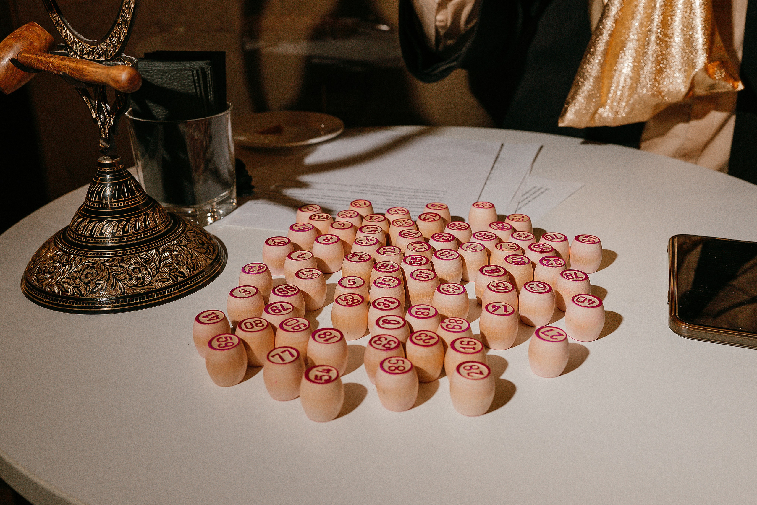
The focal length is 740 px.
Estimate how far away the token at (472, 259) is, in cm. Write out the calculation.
Edge pixels: (472, 242), (472, 281)
True span ≈ 2.9 cm
Span in the image = 281 - 242 = 39 px
Distance = focal length * true span / span in the image = 740 * 2.9 / 39 = 55.0 cm
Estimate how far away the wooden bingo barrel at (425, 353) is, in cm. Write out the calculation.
Edge pixels: (424, 330), (424, 382)
True span ≈ 3.0 cm
Span in the image = 382 - 330 = 52 px
Distance = focal length * true span / span in the image = 740 * 3.0 / 52 = 42.7 cm
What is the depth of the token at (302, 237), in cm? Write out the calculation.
Edge pixels: (287, 235), (317, 235)
True span ≈ 2.3 cm
Span in the image = 317 - 287 = 30 px
Distance = focal length * true span / span in the image = 740 * 2.3 / 30 = 56.7 cm
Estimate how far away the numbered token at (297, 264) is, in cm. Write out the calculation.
Edge pixels: (284, 274), (313, 256)
True span ≈ 2.5 cm
Span in the image = sqrt((313 - 284)^2 + (274 - 256)^2) = 34 px
Distance = focal length * true span / span in the image = 740 * 2.5 / 34 = 54.4 cm
